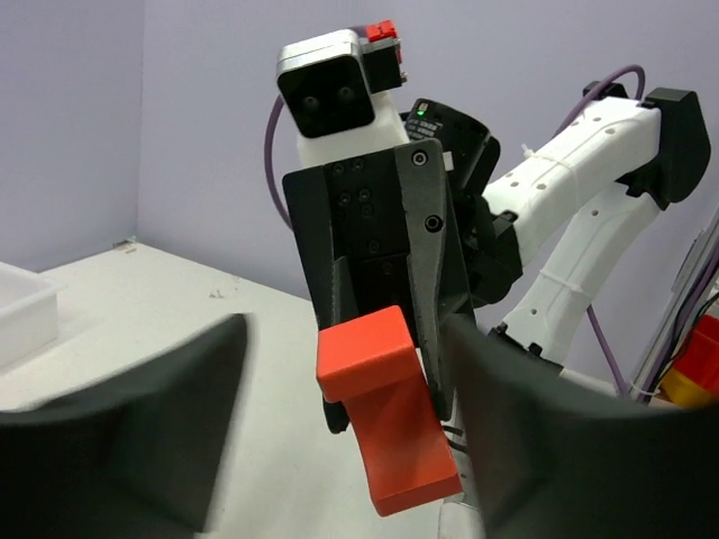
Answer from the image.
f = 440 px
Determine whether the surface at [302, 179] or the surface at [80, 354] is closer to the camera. The surface at [302, 179]
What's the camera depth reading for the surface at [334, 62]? 19.7 centimeters
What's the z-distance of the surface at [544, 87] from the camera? 65.2 centimeters
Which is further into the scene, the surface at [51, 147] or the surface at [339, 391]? The surface at [51, 147]
